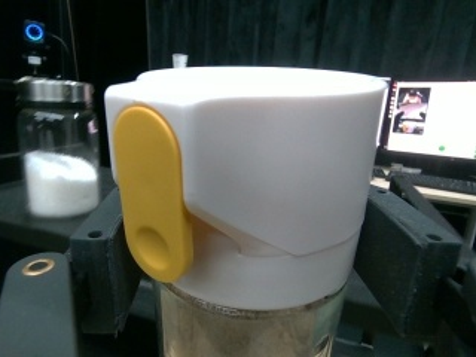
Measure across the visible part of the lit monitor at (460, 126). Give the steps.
True size ≈ 35.8 cm
Edge pixels: (460, 82), (460, 156)
Size in pixels = 156 - 82 = 74 px
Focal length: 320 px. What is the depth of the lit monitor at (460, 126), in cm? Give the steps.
Distance from the camera = focal length × true size / size in pixels = 320 × 35.8 / 74 = 154.8 cm
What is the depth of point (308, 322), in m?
0.074
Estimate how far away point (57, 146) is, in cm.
25.6
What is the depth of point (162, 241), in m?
0.062
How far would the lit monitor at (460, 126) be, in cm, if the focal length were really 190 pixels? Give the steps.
Distance from the camera = focal length × true size / size in pixels = 190 × 35.8 / 74 = 91.9 cm
